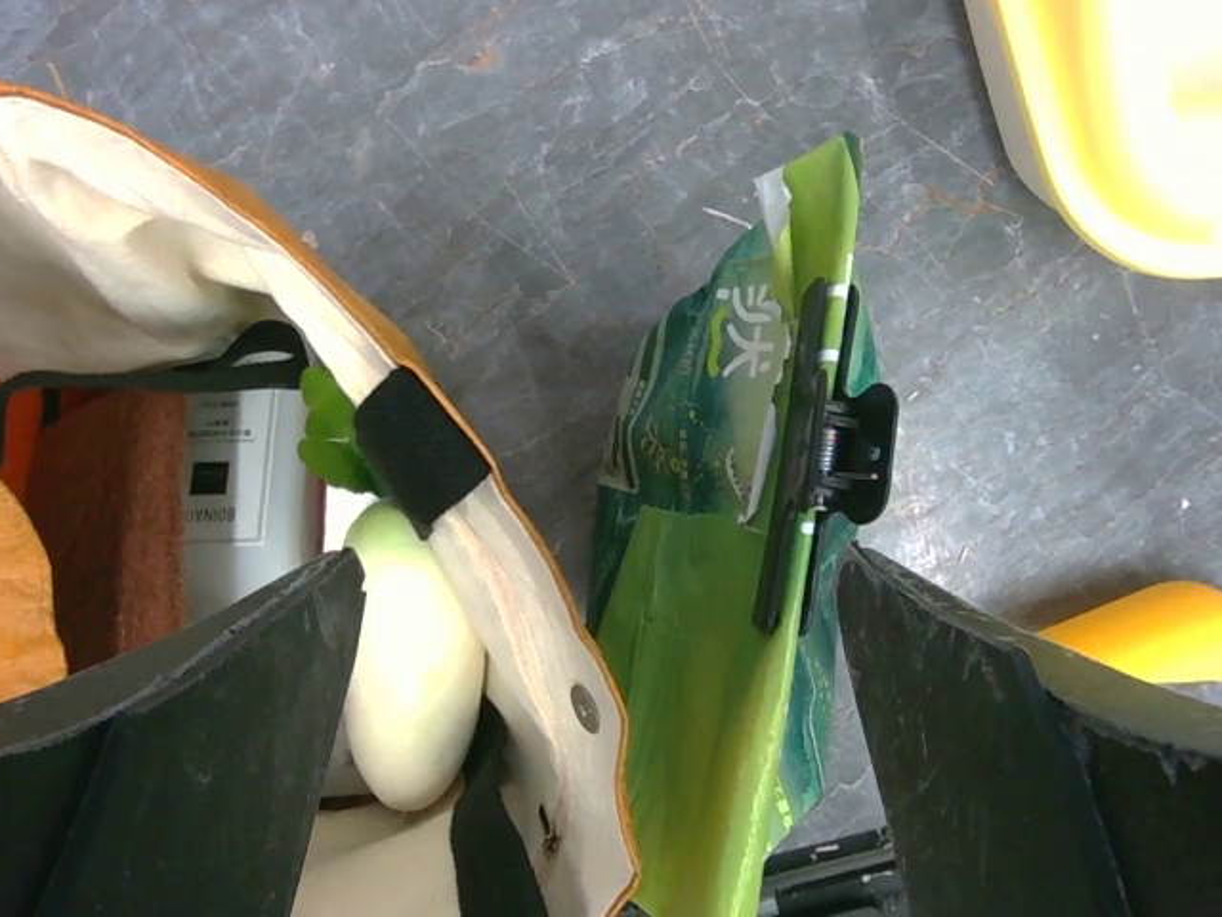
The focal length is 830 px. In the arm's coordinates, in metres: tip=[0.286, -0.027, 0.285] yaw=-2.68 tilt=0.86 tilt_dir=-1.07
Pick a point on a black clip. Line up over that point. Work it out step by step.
Black clip: at (835, 472)
Where the gripper would land: (623, 496)
Offset right in the picture: about 0.058 m
Offset up in the picture: about 0.014 m
Picture right, in the arm's axes = (cos(yaw), sin(yaw)) = (cos(-2.68), sin(-2.68)) = (-0.895, -0.445)
Picture up, in the arm's axes = (-sin(yaw), cos(yaw)) = (0.445, -0.895)
Move = offset right * picture right + offset up * picture up = 0.058 * (-0.895, -0.445) + 0.014 * (0.445, -0.895) = (-0.046, -0.038) m
New position = tip + move = (0.286, -0.027) + (-0.046, -0.038) = (0.240, -0.065) m
Length of the move = sqrt((-0.046)^2 + (-0.038)^2) = 0.060 m
Lined up to begin with (within 0.02 m)? 0.060 >= 0.02, so no
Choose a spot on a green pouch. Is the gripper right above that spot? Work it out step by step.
Green pouch: at (722, 533)
Where the gripper would land: (623, 496)
Offset right in the picture: about 0.033 m
Offset up in the picture: about -0.008 m
Picture right, in the arm's axes = (cos(yaw), sin(yaw)) = (cos(-2.68), sin(-2.68)) = (-0.895, -0.445)
Picture up, in the arm's axes = (-sin(yaw), cos(yaw)) = (0.445, -0.895)
Move = offset right * picture right + offset up * picture up = 0.033 * (-0.895, -0.445) + (-0.008) * (0.445, -0.895) = (-0.033, -0.008) m
New position = tip + move = (0.286, -0.027) + (-0.033, -0.008) = (0.253, -0.035) m
Length of the move = sqrt((-0.033)^2 + (-0.008)^2) = 0.034 m
Lined up (within 0.02 m)? 0.034 >= 0.02, so no
